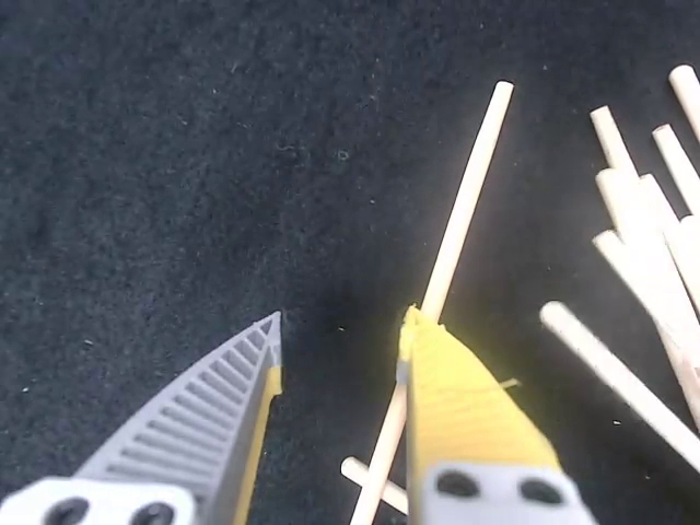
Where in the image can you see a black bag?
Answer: There isn't a black bag in this view.
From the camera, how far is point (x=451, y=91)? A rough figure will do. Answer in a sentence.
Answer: I'd say 14 cm.
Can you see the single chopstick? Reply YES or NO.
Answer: YES
